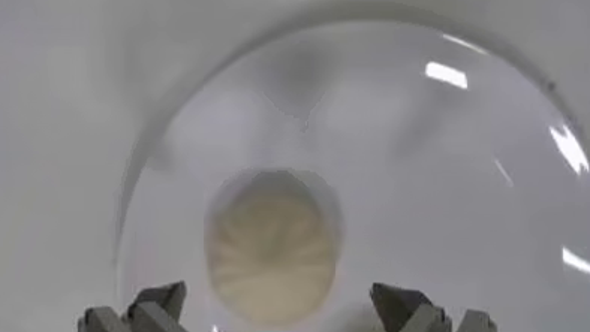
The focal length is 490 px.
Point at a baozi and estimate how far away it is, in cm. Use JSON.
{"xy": [274, 240], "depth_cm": 32.1}
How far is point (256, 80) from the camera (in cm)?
30.1
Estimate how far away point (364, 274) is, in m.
0.325
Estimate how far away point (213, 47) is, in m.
0.321
